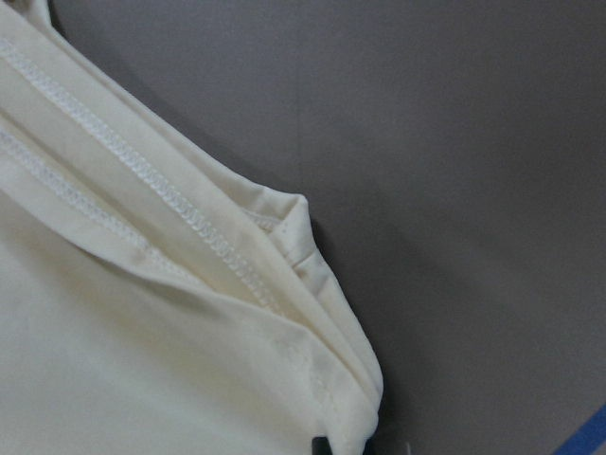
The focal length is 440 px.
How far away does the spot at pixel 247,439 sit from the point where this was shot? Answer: 6.8 in
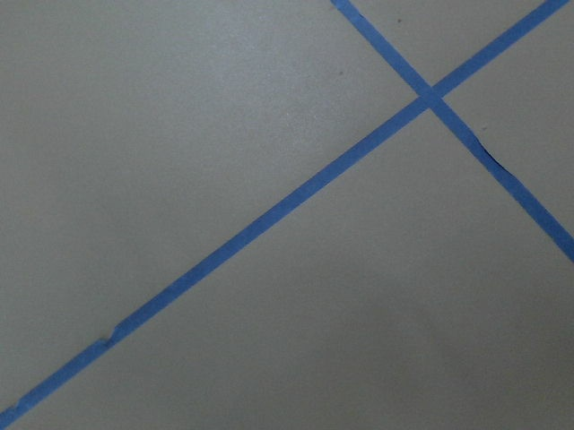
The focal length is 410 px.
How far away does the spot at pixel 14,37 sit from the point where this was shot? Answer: 13.0 in
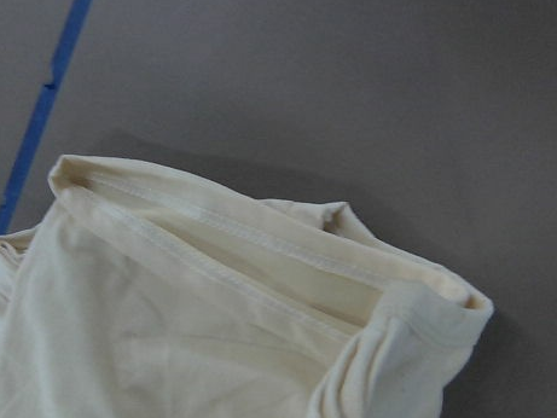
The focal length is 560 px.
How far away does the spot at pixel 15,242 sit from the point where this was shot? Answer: 11.6 in
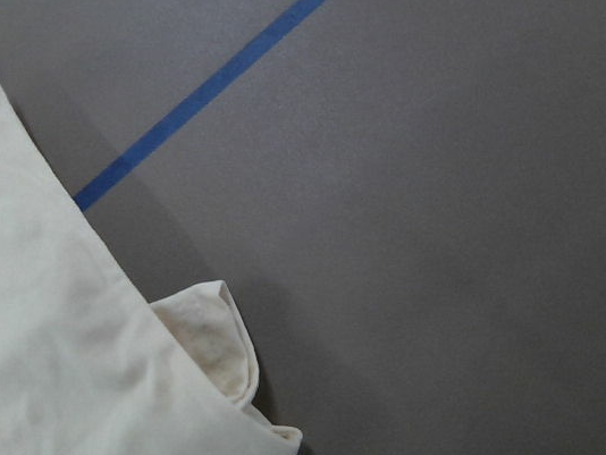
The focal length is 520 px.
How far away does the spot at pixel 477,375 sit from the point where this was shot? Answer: 7.5 in
